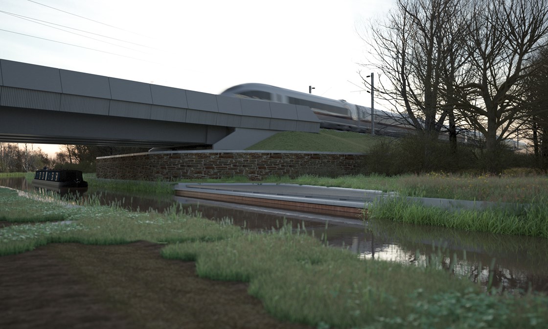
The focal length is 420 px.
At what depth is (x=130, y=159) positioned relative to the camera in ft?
111

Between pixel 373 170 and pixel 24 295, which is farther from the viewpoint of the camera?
pixel 373 170

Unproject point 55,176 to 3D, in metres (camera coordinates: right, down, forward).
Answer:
(-16.78, 0.96, 32.19)

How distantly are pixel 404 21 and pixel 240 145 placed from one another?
1437 centimetres

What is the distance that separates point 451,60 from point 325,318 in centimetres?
2019

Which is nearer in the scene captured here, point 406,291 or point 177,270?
point 406,291

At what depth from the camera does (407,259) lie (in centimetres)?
592

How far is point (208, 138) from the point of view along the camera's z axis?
31.2 meters

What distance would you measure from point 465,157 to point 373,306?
20.5 meters

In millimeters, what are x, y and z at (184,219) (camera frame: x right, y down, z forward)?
(-1822, 1123, 8547)

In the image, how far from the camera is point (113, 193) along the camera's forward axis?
23.5 meters

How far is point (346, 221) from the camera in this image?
1036cm

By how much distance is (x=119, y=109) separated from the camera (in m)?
25.4

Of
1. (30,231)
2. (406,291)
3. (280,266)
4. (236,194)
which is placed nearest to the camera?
(406,291)

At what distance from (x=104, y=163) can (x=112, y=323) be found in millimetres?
41669

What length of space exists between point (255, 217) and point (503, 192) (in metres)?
5.94

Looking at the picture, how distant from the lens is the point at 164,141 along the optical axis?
96.3ft

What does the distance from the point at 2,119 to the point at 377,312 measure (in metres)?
24.7

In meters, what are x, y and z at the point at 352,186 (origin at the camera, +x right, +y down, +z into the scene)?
(3.13, 0.87, 16.83)

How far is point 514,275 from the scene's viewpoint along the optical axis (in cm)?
518

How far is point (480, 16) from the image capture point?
19.8m

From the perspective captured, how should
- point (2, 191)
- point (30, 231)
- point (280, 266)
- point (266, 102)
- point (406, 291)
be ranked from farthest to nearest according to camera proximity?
point (266, 102), point (2, 191), point (30, 231), point (280, 266), point (406, 291)

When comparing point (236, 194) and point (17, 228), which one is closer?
point (17, 228)
